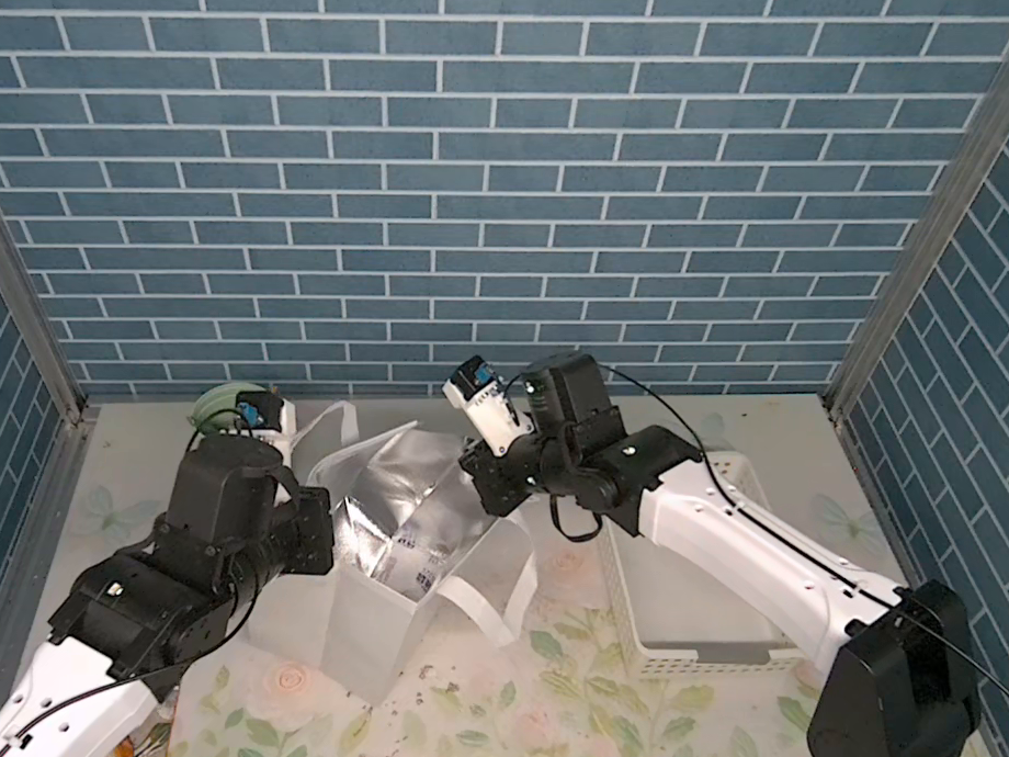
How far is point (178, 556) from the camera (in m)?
0.53
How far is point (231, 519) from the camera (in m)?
0.50
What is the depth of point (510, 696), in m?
0.93
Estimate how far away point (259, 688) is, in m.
0.94
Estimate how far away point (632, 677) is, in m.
0.94
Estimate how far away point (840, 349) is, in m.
1.21
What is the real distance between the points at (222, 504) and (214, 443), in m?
0.05
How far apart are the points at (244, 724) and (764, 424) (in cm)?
86.6
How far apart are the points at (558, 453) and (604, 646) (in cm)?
35.4
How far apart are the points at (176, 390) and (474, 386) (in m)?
0.66
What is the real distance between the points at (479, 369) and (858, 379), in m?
0.77
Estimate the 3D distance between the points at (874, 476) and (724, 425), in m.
0.23
